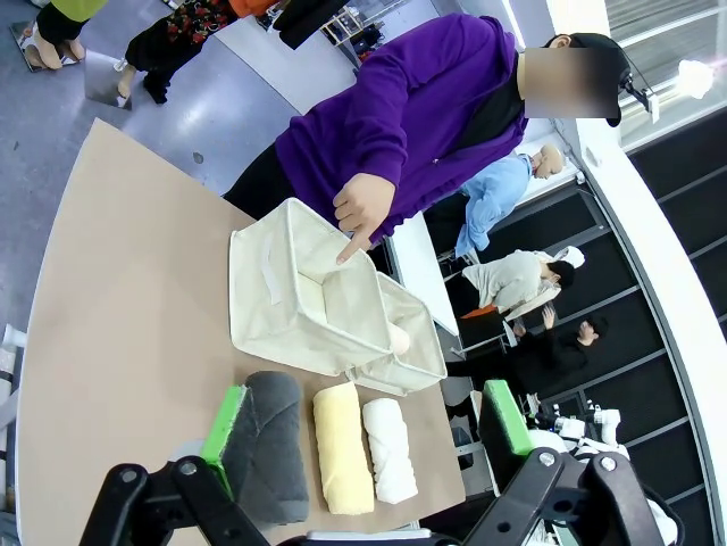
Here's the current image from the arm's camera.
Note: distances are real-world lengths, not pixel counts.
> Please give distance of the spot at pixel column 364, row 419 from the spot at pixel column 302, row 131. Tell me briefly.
approx 63.5 centimetres
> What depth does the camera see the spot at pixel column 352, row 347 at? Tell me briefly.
That's 66.5 centimetres.
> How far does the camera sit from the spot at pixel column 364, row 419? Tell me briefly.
It's about 79.8 centimetres away.
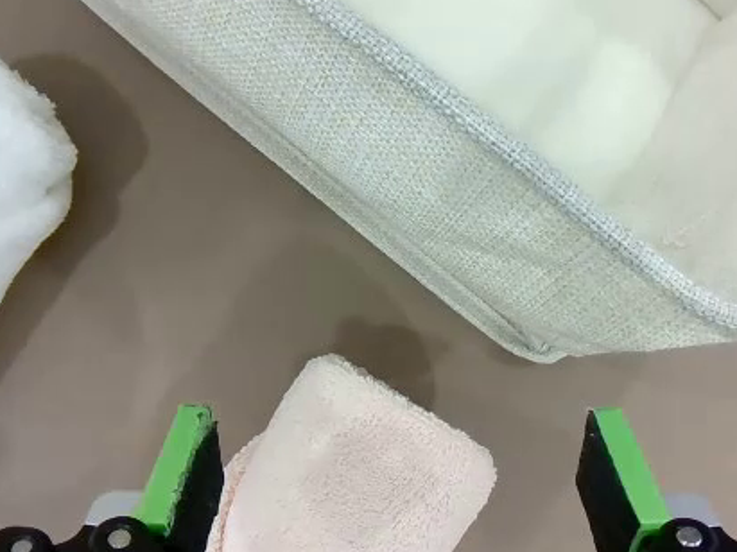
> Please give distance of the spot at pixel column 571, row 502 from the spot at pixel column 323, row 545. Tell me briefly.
approx 12.3 centimetres
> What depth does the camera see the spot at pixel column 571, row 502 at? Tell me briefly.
That's 25.7 centimetres.
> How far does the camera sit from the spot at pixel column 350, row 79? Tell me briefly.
It's about 14.6 centimetres away.
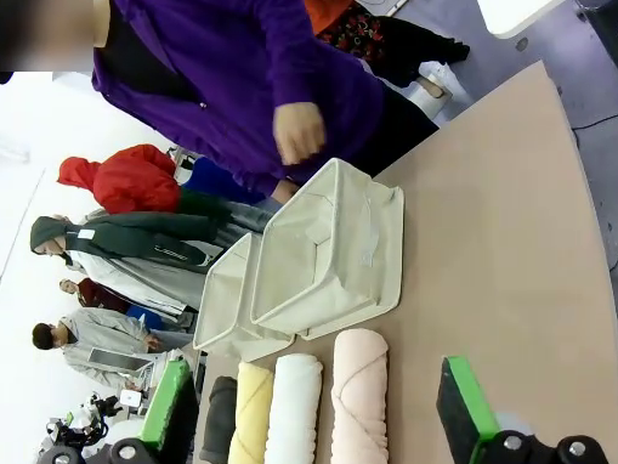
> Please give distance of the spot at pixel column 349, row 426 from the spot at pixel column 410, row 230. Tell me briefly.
approx 31.2 centimetres
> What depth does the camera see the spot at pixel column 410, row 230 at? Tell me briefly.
That's 67.3 centimetres.
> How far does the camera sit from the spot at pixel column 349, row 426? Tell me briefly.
It's about 53.2 centimetres away.
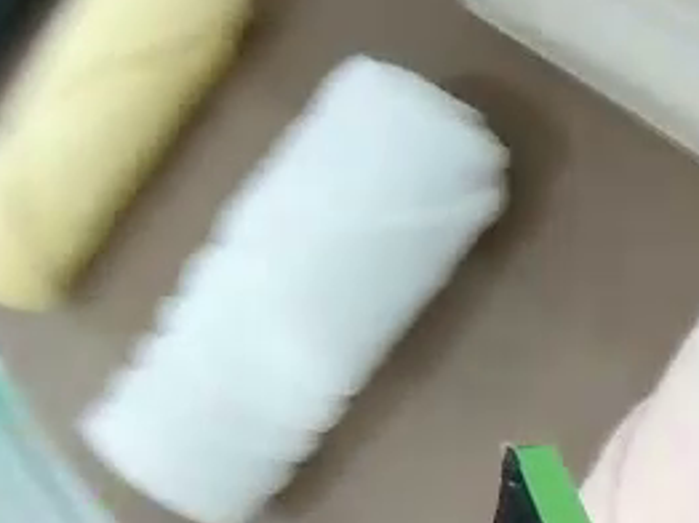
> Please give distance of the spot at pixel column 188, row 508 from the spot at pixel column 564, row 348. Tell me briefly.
approx 17.3 centimetres
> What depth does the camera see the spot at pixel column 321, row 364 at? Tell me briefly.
That's 39.3 centimetres.
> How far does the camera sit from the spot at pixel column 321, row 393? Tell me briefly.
It's about 39.9 centimetres away.
